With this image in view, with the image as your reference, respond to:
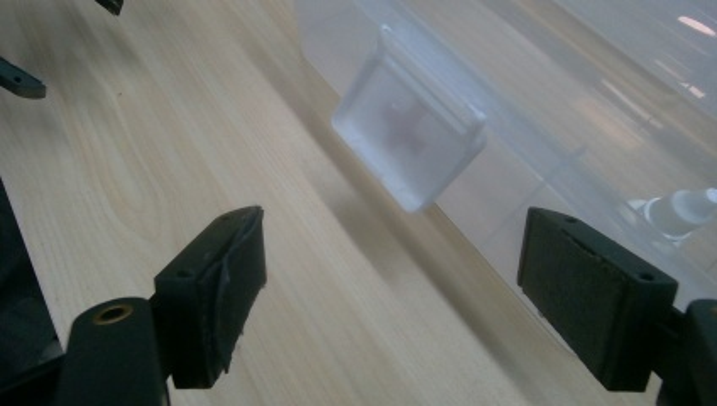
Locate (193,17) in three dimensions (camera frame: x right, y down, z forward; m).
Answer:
(-0.132, -0.149, 0.294)

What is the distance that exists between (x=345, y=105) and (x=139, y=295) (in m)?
0.154

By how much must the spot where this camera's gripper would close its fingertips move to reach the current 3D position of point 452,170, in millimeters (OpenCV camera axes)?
(32, -21, 47)

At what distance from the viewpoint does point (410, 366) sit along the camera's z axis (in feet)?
0.629

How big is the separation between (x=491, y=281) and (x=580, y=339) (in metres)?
0.139

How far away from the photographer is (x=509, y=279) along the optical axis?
0.209 metres

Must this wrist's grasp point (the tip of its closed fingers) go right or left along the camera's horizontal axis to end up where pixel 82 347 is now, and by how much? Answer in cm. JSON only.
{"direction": "left", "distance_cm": 5.1}

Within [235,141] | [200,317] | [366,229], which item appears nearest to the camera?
[200,317]

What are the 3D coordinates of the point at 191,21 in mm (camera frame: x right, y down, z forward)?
(-133, -146, 293)

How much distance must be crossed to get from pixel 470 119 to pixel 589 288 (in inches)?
3.22

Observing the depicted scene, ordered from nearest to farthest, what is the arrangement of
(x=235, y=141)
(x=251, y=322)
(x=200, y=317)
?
(x=200, y=317) → (x=251, y=322) → (x=235, y=141)

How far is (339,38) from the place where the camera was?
0.734ft

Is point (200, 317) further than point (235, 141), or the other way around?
point (235, 141)

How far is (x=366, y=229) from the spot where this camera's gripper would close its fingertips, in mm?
111

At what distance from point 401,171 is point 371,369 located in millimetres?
104

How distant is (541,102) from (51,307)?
0.337m

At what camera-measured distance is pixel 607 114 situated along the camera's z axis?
26.7cm

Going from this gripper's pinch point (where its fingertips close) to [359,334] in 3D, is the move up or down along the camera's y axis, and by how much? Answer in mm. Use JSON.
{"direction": "down", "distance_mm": 64}

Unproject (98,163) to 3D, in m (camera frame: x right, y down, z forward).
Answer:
(-0.168, -0.026, 0.236)

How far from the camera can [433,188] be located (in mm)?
167

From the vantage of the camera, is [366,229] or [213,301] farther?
[366,229]

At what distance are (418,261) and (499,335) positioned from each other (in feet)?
0.193

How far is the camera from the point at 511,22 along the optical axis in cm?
30.4

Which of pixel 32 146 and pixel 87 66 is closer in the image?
pixel 32 146

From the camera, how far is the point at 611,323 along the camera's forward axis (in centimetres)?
7.0

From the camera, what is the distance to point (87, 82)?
264 millimetres

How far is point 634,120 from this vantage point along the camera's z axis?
0.872 feet
